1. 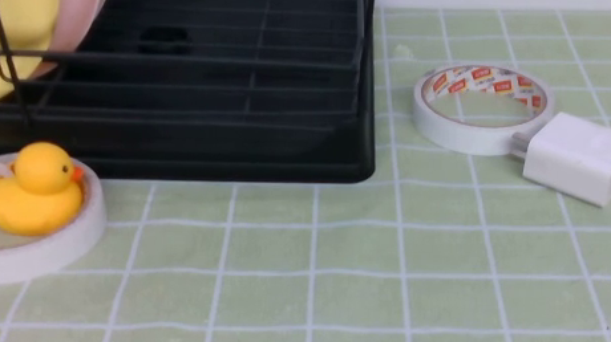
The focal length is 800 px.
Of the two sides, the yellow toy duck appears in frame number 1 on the left.
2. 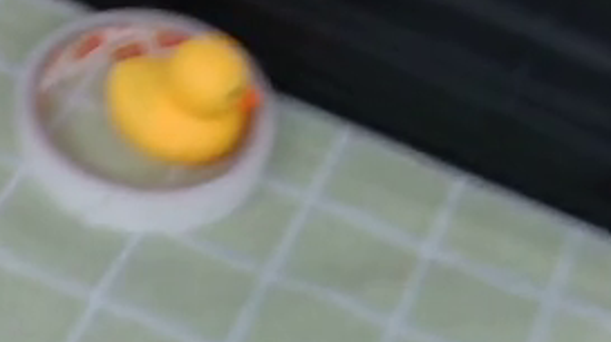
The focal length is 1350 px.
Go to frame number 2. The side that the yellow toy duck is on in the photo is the left.
